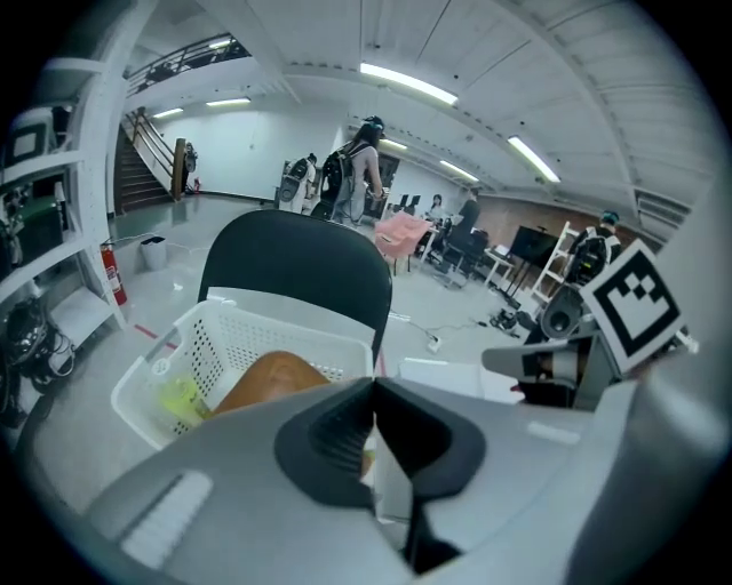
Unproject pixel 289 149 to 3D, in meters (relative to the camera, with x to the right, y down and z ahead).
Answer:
(-1.758, -3.073, 2.872)

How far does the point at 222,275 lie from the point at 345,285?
282 mm

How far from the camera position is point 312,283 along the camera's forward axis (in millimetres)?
356

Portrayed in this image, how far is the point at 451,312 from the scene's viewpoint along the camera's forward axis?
6.370 feet

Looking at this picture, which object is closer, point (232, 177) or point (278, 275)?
point (278, 275)

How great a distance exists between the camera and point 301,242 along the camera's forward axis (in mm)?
340

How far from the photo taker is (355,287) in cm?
36.2

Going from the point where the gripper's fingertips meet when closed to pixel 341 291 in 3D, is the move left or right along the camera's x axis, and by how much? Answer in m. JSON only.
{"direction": "left", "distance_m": 0.072}

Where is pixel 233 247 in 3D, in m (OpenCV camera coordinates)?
(-0.299, -0.096, 0.310)

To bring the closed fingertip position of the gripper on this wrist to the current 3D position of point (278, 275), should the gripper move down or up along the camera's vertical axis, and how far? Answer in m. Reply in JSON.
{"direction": "up", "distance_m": 0.087}

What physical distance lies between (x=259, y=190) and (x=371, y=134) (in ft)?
11.330

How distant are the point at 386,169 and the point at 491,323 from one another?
542.8 centimetres

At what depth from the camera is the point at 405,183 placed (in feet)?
16.444

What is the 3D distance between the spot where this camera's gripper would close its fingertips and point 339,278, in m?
0.272

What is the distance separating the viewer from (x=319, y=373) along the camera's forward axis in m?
0.320

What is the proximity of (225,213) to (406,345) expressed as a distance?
3600mm

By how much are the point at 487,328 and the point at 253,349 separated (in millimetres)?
2317

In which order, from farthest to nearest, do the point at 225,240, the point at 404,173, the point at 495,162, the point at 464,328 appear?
the point at 404,173
the point at 495,162
the point at 464,328
the point at 225,240

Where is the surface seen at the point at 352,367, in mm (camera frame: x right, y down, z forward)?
(-38, 152, 326)

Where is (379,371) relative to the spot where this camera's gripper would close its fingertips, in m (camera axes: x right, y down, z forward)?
(0.037, 0.430, 0.865)

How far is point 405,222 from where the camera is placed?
105.26 inches

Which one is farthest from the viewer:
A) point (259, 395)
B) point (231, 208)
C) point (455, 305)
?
point (231, 208)

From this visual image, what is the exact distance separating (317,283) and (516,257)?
4.790 m

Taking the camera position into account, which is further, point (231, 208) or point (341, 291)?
point (231, 208)

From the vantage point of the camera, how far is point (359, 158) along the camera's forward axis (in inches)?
45.76

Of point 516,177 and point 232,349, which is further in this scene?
point 516,177

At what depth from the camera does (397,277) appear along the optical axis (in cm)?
238.0
